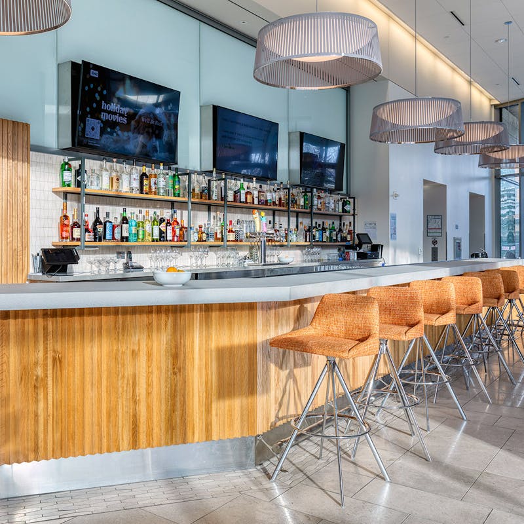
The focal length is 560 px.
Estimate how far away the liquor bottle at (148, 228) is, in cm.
571.9
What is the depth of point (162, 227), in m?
5.801
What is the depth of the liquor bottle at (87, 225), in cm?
515.4
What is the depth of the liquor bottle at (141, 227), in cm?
561.3
